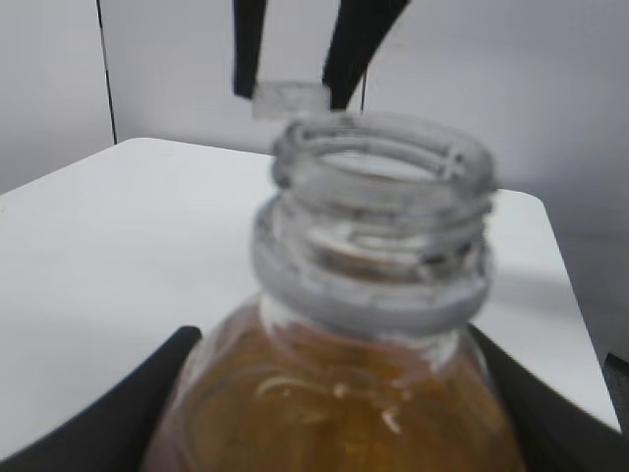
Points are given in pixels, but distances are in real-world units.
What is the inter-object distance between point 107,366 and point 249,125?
1.116 ft

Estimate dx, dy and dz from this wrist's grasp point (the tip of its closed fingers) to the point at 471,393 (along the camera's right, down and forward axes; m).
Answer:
(0.030, 0.001, -0.019)

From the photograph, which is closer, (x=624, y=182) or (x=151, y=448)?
(x=151, y=448)

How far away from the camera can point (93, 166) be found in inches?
19.23

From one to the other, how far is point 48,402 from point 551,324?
29.2 cm

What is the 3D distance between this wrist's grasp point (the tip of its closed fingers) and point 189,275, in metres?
0.233

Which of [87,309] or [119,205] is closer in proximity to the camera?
[87,309]

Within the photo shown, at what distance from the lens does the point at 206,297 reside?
1.036 feet

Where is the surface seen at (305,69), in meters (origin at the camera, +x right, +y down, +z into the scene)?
(-0.010, -0.154, 0.495)

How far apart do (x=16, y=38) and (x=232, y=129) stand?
8.95 inches

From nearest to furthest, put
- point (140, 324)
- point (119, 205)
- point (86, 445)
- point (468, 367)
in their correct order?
point (86, 445)
point (468, 367)
point (140, 324)
point (119, 205)

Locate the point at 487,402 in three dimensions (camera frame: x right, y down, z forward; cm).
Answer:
(3.3, 3.5, 9.3)

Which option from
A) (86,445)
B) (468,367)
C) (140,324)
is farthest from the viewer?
(140,324)

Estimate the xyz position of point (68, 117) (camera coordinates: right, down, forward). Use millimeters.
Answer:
(-282, -117, 559)

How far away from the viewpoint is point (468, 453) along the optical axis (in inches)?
4.08

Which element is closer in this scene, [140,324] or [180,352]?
[180,352]

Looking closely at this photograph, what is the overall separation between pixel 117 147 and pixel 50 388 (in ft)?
1.153

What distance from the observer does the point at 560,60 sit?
436mm

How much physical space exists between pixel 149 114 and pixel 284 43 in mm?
197

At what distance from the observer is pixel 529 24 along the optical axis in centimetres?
42.9

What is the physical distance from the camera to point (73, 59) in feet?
1.766

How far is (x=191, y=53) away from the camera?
0.527m

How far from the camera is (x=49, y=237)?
368 millimetres

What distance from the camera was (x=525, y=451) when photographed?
3.09 inches

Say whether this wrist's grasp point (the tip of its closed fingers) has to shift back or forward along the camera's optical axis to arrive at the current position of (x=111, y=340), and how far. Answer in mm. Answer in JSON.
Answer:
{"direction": "forward", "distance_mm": 157}

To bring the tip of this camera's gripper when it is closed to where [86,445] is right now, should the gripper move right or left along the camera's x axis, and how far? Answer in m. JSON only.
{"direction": "left", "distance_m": 0.037}

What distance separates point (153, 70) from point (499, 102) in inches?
14.74
